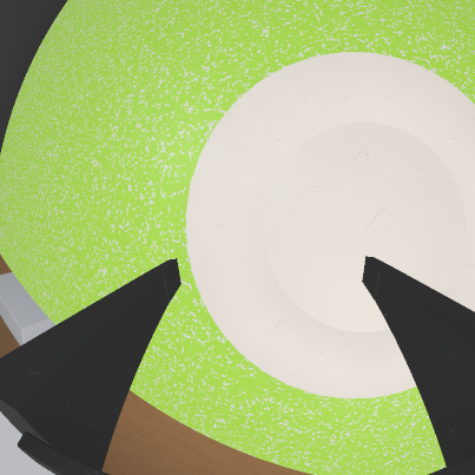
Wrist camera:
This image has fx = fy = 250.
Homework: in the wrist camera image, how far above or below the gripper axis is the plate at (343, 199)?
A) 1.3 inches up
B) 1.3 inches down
A) 1.3 inches up
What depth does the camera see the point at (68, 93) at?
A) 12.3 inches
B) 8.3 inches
B) 8.3 inches
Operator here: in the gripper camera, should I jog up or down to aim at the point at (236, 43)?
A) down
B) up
B) up
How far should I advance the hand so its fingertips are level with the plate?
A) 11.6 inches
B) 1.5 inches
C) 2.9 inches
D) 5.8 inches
B) 1.5 inches
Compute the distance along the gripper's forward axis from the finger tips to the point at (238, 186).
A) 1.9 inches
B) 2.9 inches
A) 1.9 inches
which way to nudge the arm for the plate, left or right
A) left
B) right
B) right
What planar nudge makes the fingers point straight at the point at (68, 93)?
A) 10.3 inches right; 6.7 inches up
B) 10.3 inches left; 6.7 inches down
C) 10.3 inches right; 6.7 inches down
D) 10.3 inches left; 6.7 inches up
D) 10.3 inches left; 6.7 inches up
